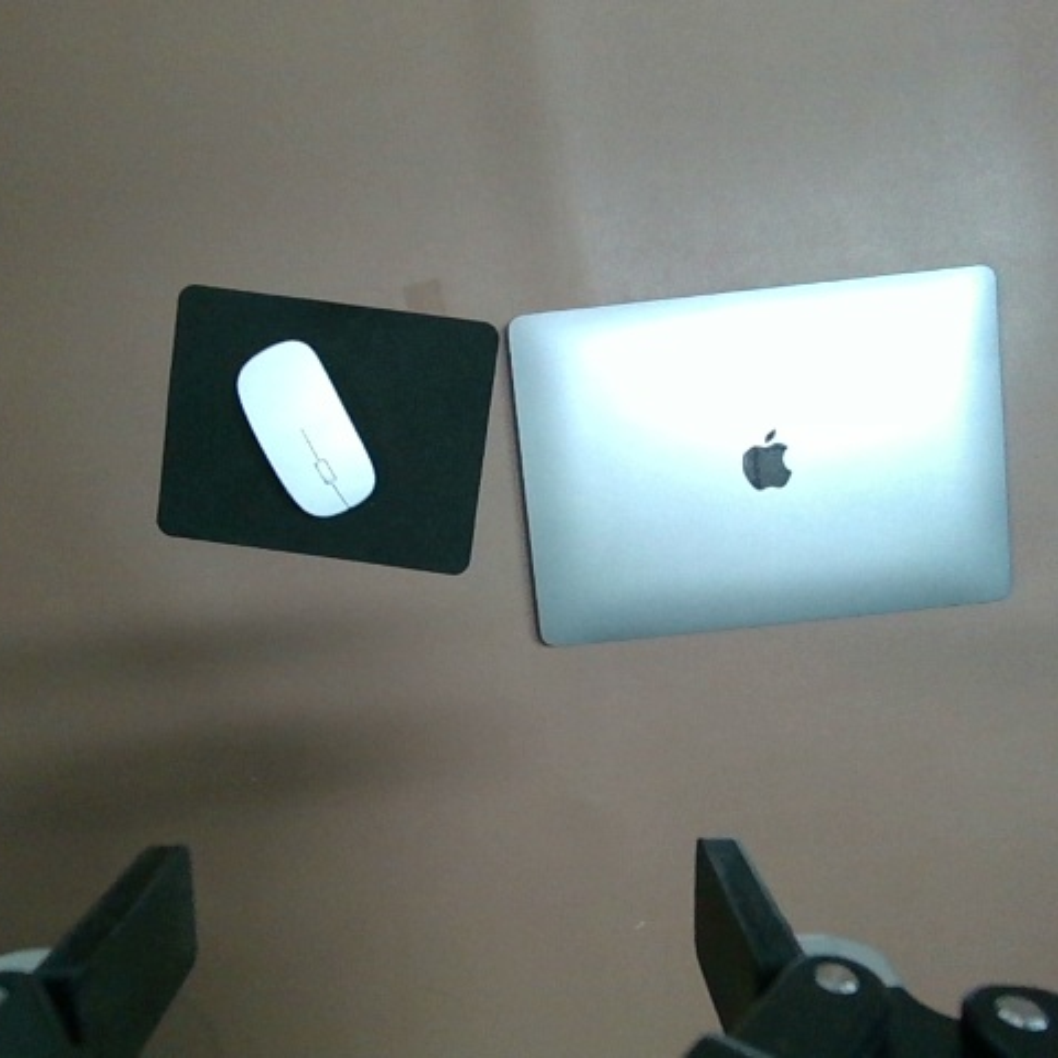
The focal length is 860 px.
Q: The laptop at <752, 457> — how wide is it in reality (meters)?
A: 0.209
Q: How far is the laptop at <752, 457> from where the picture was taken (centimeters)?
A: 53.9
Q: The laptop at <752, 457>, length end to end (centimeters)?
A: 30.6
